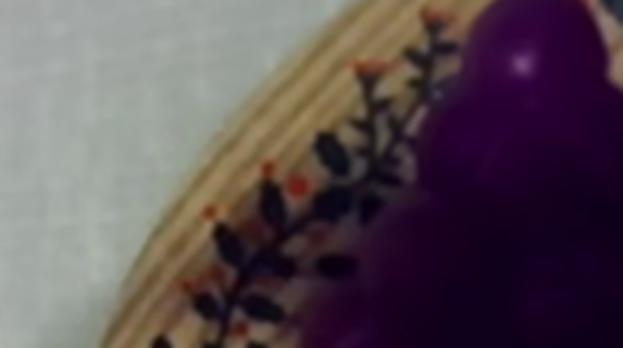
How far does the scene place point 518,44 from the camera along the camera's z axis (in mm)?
114

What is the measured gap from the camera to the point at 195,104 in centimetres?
17.6

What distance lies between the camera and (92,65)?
18.8 centimetres

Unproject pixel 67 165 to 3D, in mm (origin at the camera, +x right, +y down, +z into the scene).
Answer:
(-54, -3, 191)

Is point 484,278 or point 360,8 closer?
point 484,278

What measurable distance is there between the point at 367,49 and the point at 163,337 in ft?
0.22

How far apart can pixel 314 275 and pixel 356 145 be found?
0.078ft

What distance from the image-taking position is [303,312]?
0.15 meters

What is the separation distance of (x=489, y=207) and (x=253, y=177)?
0.06m

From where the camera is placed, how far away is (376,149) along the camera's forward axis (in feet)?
0.48

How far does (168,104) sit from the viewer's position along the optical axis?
0.18m

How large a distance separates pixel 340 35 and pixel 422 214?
4.4 cm

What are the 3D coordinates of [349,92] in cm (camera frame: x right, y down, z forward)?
(0.6, -1.3, 14.7)

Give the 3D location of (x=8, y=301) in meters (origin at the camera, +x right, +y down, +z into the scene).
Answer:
(-0.073, 0.028, 0.201)

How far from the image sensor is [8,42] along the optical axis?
199 millimetres

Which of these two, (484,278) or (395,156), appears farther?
(395,156)

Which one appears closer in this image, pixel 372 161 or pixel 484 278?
pixel 484 278

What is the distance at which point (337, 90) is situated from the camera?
0.485 feet

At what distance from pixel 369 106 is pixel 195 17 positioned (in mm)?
49

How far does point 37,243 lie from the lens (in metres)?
0.20
